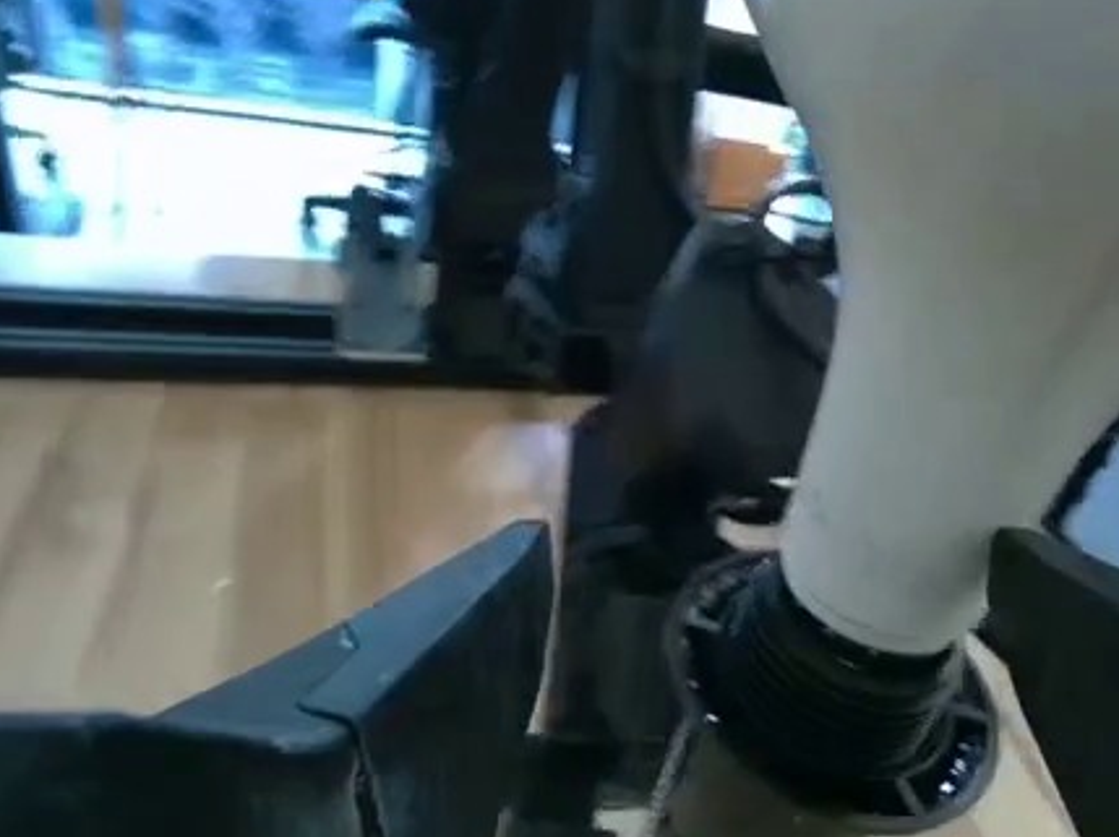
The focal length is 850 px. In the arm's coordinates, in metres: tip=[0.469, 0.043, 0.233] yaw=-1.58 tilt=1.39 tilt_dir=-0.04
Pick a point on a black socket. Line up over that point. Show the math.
Black socket: pixel (835, 700)
Where the gripper would land: (695, 749)
Offset right in the picture ≈ 0.018 m
Offset up in the picture ≈ -0.002 m
Picture right, in the arm's axes = (cos(yaw), sin(yaw)) = (cos(-1.58), sin(-1.58)) = (-0.009, -1.000)
Picture up, in the arm's axes = (-sin(yaw), cos(yaw)) = (1.000, -0.009)
Move = offset right × picture right + offset up × picture up = 0.018 × (-0.009, -1.000) + (-0.002) × (1.000, -0.009) = (-0.002, -0.018) m
Goal = tip + move = (0.469, 0.043) + (-0.002, -0.018) = (0.467, 0.025) m
Length of the move = √((-0.002)² + (-0.018)²) = 0.018 m
Already lined up (within 0.02 m)? 0.018 < 0.02, so yes
